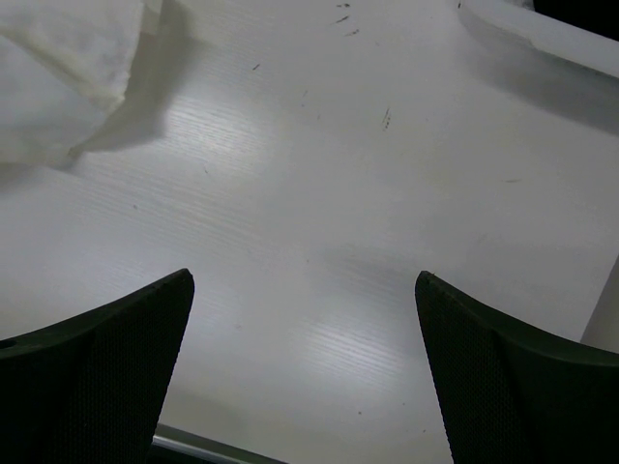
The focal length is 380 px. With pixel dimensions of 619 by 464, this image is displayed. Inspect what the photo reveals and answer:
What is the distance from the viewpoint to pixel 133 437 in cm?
10.2

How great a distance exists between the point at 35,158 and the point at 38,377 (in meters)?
0.302

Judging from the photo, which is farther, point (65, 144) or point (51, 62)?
point (65, 144)

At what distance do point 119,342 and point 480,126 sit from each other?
1.031 feet

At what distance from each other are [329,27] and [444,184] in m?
0.163

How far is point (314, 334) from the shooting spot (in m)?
0.346

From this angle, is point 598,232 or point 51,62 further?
point 598,232

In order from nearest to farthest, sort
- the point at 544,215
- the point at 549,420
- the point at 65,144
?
the point at 549,420 → the point at 65,144 → the point at 544,215

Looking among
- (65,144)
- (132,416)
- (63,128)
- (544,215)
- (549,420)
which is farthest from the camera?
(544,215)

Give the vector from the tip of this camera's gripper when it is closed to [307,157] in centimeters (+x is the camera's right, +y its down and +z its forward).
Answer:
(-0.4, -8.1, 17.6)

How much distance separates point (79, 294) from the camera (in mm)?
346

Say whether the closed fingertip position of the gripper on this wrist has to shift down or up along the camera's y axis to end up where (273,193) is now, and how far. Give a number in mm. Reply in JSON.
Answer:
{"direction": "up", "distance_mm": 50}

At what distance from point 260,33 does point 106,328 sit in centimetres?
29.1

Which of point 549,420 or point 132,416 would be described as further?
point 132,416

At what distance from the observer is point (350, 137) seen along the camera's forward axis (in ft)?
1.059

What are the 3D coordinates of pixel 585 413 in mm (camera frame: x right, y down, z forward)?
(39, 27, 55)

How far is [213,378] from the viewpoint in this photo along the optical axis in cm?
35.4

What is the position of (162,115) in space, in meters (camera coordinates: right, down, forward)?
(-0.133, -0.098, 0.323)

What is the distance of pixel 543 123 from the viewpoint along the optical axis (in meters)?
0.318

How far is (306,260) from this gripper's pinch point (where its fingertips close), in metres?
0.189

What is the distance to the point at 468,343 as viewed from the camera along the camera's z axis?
3.78 inches

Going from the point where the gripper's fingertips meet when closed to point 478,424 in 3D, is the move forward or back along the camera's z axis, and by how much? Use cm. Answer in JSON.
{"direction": "back", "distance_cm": 5.9}

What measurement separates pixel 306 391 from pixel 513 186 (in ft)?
0.859

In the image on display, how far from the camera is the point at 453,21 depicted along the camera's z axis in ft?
1.013

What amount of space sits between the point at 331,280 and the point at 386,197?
8.8 centimetres

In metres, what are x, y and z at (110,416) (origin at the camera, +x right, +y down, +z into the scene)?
(-0.050, 0.045, 0.091)

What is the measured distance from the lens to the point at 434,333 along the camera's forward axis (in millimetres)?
124
